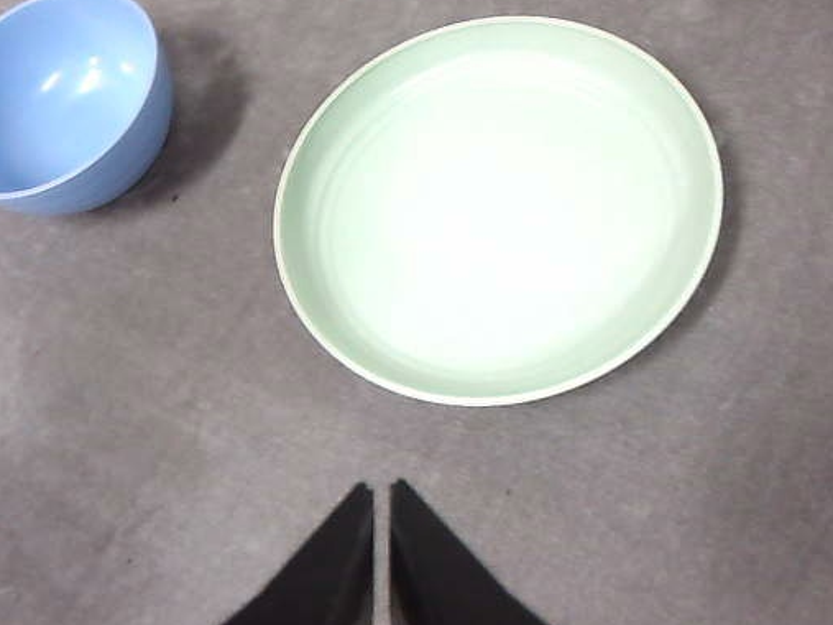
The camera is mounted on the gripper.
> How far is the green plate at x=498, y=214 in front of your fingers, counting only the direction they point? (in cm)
24.4
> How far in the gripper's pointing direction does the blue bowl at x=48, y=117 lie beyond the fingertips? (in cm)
34.6
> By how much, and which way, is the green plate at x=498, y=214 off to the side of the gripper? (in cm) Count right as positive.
5.7
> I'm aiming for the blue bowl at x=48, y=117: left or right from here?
left
